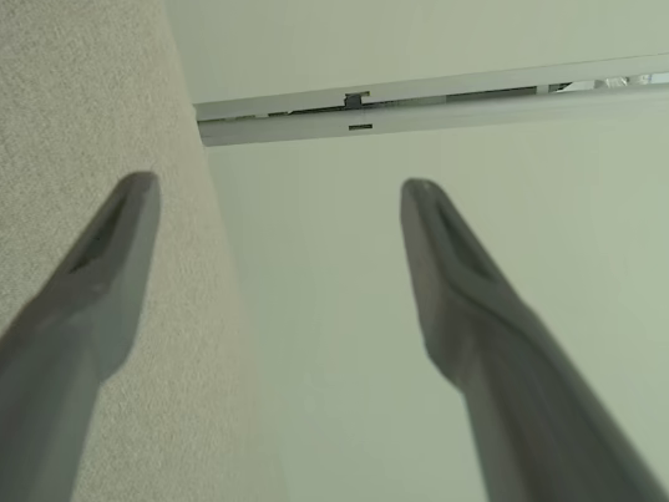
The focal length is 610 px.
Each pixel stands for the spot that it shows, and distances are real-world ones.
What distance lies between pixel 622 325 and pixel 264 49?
2.548 ft

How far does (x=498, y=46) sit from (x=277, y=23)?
304 mm

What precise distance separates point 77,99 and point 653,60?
810 millimetres

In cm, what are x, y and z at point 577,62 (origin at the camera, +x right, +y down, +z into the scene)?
(33.3, -25.9, 84.2)

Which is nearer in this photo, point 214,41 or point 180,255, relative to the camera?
point 180,255

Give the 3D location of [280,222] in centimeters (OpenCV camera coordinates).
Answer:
(-8.9, -4.9, 100.9)

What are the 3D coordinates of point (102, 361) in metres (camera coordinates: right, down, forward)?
(-0.031, 0.015, 0.081)

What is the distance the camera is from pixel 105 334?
80 mm

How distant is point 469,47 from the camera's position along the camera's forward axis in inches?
32.47

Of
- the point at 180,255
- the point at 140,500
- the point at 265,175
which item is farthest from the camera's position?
the point at 265,175

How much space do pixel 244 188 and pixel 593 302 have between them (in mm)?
617

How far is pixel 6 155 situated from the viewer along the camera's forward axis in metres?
0.221

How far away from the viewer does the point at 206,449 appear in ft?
1.518

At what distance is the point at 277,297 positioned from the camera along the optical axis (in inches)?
43.67

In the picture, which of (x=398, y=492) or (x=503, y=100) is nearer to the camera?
(x=503, y=100)

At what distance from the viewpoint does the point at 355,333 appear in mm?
1155

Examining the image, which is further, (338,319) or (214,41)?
(338,319)

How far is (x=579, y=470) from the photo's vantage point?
6.8 centimetres

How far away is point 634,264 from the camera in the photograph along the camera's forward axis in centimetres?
104.5

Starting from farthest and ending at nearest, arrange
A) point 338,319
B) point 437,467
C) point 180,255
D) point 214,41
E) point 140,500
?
point 437,467 > point 338,319 > point 214,41 > point 180,255 > point 140,500

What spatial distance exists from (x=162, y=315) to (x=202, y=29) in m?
0.555

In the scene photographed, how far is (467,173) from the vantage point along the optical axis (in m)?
0.950

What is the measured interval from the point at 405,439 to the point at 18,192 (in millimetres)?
1197
